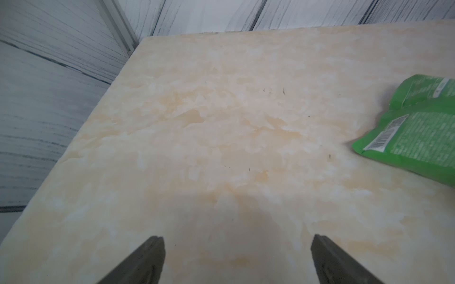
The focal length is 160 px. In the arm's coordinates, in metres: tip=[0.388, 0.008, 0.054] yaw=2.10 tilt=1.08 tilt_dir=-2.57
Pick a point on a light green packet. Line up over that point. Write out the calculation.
Light green packet: pixel (418, 132)
Spot straight below the gripper: (236, 247)
Offset right in the image: about 0.160 m
Offset up in the image: about 0.078 m
Image right, in the arm's axes = (cos(yaw), sin(yaw)) = (cos(2.10), sin(2.10)) = (-0.505, 0.863)
Image up, in the arm's axes = (-sin(yaw), cos(yaw)) = (-0.863, -0.505)
Move = offset right * image right + offset up * image up = 0.160 * (-0.505, 0.863) + 0.078 * (-0.863, -0.505) = (-0.148, 0.099) m
Goal = tip + move = (0.388, 0.008) + (-0.148, 0.099) = (0.240, 0.107) m
Distance to move = sqrt((-0.148)^2 + 0.099^2) = 0.178 m
Already lined up (within 0.02 m)? 0.178 >= 0.02, so no
